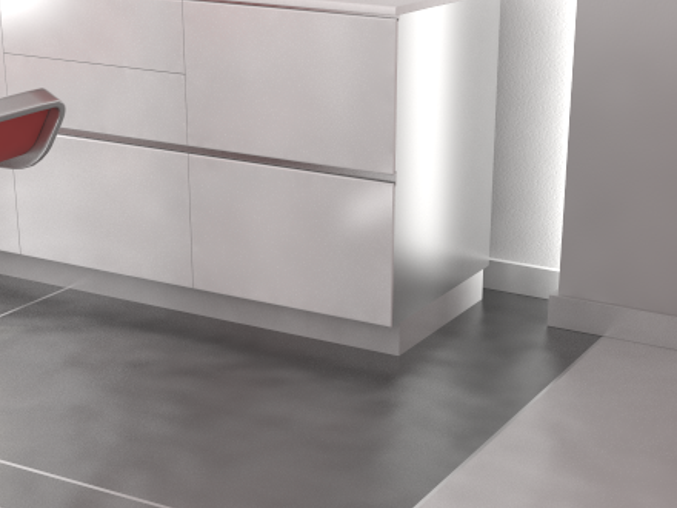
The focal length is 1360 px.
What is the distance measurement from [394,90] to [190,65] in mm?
584

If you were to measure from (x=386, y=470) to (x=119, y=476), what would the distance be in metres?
0.56

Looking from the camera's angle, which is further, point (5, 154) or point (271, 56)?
point (271, 56)

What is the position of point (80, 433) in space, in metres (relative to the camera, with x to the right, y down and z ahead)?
(-0.57, 0.40, 3.03)

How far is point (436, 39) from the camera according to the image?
134 inches

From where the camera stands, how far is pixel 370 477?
111 inches

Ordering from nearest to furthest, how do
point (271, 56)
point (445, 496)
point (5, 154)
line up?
1. point (5, 154)
2. point (445, 496)
3. point (271, 56)

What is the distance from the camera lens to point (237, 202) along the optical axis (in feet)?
11.7

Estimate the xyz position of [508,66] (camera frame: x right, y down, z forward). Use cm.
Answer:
(47, -52, 382)

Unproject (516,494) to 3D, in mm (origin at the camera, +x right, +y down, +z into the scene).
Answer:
(362, 490, 2742)

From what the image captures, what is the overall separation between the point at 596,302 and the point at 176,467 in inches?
51.7

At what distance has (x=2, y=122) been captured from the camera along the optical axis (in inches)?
87.7

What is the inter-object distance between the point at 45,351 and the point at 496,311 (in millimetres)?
1229

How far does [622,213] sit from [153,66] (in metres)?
1.27

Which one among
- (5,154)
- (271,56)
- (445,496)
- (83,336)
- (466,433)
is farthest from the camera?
(83,336)

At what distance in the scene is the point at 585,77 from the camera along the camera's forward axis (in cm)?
349

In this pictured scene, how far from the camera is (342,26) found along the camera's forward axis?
3269 mm

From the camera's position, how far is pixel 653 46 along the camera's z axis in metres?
3.38

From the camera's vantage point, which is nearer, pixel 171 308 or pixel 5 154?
pixel 5 154

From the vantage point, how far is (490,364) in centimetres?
343

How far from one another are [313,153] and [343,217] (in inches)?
6.9

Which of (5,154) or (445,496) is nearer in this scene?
(5,154)

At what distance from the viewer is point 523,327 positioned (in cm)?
369
